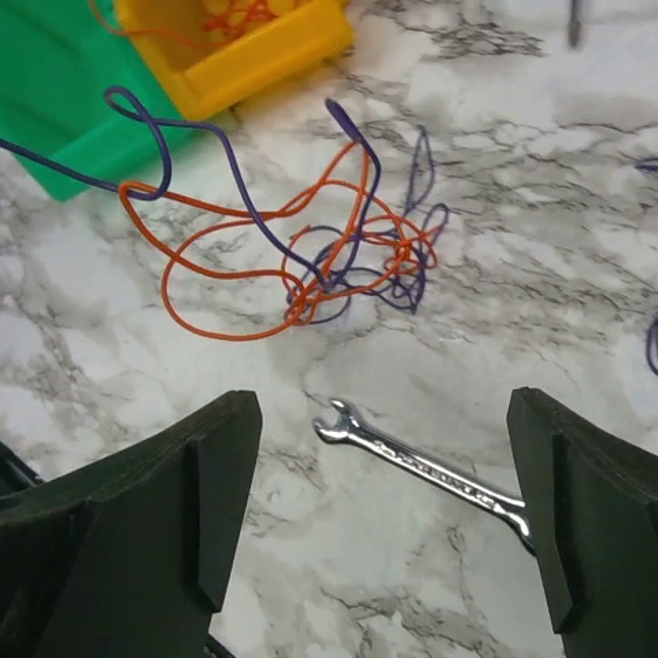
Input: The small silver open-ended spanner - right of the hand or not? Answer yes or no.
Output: No.
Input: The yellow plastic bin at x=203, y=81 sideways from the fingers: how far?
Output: Approximately 0.115 m to the left.
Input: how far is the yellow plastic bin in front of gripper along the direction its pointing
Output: 0.248 m in the pointing direction.
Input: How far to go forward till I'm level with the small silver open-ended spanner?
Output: Estimated 0.067 m.
